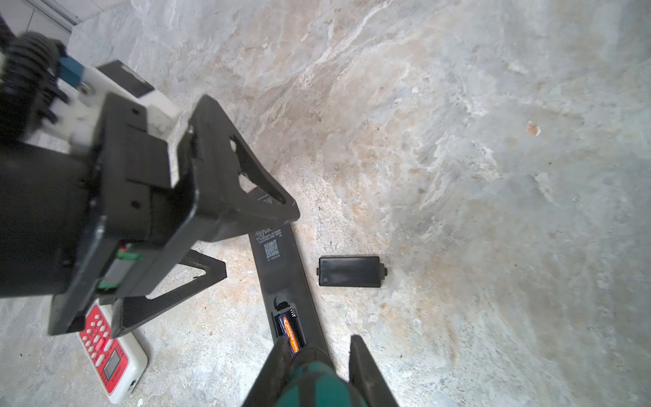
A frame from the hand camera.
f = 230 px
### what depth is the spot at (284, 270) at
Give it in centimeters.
Roughly 20.6 centimeters

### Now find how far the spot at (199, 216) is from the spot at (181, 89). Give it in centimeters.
Roughly 33.7 centimeters

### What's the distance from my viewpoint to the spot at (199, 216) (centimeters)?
Roughly 7.9 centimeters

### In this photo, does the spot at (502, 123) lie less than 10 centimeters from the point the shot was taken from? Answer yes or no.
No

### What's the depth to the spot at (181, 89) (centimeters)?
Roughly 32.7 centimeters

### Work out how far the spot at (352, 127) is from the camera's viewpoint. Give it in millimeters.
Roughly 224 millimeters

